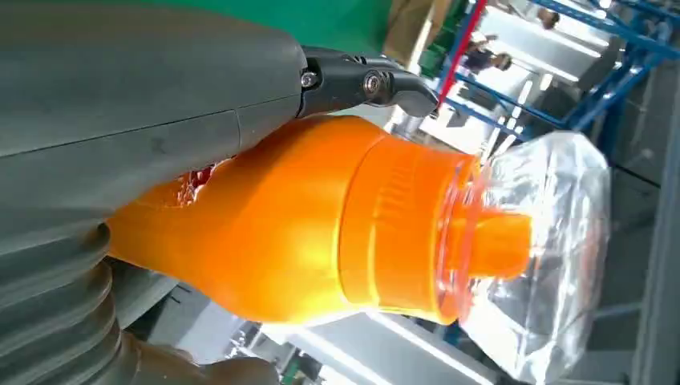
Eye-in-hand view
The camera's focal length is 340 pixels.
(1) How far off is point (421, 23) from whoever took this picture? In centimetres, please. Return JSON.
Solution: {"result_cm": 81.6}
